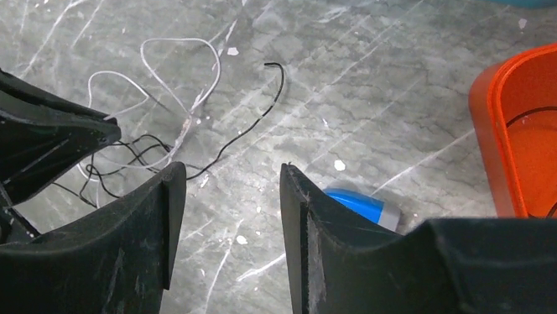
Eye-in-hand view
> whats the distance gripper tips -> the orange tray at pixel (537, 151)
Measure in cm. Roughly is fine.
17 centimetres, roughly.
